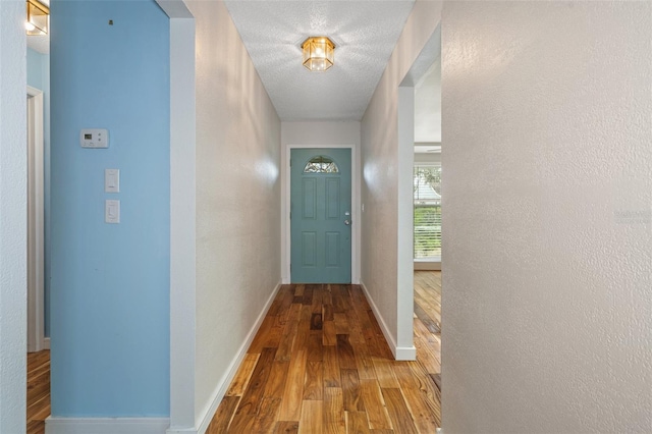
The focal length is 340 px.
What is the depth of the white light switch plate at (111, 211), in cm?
164.2
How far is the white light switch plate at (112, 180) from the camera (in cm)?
163.9
